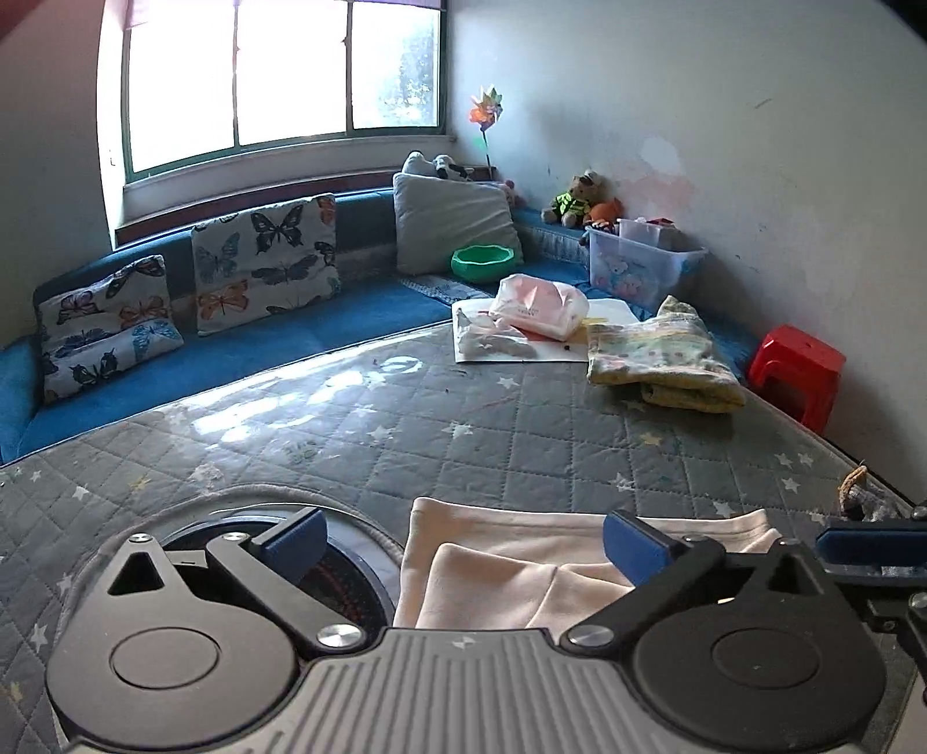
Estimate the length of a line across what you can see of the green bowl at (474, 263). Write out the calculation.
Physical size: about 26.0 cm
Edge pixels: (451, 264), (516, 264)
Size in the image = 516 - 451 = 65 px
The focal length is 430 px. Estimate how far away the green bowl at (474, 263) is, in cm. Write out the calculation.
Depth = focal length * physical size / size in the image = 430 * 26.0 / 65 = 172.0 cm
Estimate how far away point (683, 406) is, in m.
0.430
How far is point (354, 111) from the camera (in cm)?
216.1
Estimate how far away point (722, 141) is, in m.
1.156
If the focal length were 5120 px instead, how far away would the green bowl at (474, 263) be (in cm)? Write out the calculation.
Depth = focal length * physical size / size in the image = 5120 * 26.0 / 65 = 2048.0 cm
